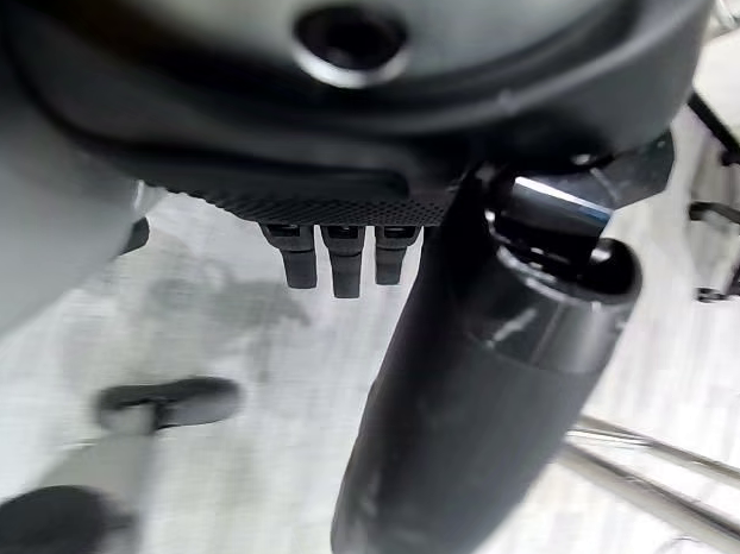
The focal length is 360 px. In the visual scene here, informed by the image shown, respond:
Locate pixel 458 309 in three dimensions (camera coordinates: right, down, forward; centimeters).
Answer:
(1.5, 0.6, 6.0)

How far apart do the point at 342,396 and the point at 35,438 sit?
1.463ft

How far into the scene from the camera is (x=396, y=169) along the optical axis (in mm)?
62

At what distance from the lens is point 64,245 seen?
0.340ft

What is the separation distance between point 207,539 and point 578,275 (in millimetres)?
747

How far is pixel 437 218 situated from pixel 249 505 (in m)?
0.705

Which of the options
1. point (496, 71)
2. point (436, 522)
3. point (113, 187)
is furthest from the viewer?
point (113, 187)

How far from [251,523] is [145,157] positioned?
0.729 meters

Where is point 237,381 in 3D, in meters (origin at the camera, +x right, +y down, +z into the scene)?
(-0.219, 0.173, 0.601)

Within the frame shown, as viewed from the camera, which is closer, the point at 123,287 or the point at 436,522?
the point at 436,522

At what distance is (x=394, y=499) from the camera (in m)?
0.075

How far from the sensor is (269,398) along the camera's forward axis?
620 mm

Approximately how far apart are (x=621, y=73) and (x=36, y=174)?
115 mm

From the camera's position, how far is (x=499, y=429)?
6.2cm

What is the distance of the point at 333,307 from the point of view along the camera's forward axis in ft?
2.171

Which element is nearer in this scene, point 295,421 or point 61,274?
point 61,274

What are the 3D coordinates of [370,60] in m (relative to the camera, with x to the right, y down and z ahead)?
(0.000, -0.030, 0.050)

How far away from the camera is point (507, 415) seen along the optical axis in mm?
61

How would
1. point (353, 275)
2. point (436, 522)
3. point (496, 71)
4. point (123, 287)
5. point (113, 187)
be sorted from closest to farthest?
point (496, 71) < point (436, 522) < point (113, 187) < point (353, 275) < point (123, 287)

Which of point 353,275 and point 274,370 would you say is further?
point 274,370

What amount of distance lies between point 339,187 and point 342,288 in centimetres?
11.6

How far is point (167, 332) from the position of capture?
0.564 metres

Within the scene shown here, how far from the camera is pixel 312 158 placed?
0.197 ft
